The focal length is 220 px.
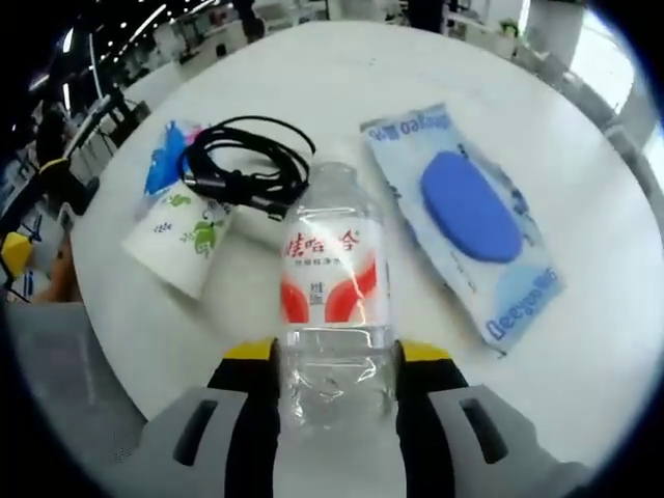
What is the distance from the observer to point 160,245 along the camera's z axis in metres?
0.097

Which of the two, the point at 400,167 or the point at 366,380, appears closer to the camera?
the point at 366,380

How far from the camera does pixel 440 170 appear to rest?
158 millimetres

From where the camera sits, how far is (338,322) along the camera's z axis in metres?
0.083

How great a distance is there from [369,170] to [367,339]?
0.454 feet

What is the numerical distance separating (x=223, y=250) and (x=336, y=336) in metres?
0.121

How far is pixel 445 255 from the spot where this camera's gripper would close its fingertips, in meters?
0.077

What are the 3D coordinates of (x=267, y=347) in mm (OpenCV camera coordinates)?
(-31, 45, 87)

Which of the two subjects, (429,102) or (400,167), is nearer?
(400,167)

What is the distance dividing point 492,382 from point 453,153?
19.1 centimetres

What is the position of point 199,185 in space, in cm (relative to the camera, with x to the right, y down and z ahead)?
(-8.0, -3.5, 10.8)

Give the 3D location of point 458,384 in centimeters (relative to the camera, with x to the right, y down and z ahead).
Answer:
(4.5, 5.2, 6.0)

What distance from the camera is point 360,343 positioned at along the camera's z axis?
0.080 meters

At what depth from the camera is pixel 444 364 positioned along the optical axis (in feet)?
0.242

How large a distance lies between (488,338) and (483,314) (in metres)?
0.016

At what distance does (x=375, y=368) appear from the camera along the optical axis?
0.255 ft

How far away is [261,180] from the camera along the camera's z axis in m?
0.122

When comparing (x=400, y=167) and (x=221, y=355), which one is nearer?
(x=221, y=355)

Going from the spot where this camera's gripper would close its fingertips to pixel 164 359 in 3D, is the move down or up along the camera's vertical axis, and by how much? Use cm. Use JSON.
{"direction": "down", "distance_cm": 4.0}

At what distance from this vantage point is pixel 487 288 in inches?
4.70

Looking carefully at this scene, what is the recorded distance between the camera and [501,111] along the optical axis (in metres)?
0.220

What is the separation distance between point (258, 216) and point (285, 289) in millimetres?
94

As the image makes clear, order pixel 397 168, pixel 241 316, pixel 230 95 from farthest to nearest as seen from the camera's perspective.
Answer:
pixel 230 95 → pixel 397 168 → pixel 241 316

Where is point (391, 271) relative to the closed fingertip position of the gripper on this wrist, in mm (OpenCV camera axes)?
(25, -38, 13)

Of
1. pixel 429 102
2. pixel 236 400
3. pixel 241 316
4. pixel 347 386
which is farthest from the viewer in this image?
pixel 429 102

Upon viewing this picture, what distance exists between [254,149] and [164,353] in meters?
0.199

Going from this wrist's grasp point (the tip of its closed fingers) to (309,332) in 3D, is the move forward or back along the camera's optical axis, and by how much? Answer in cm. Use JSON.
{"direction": "back", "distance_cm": 4.6}
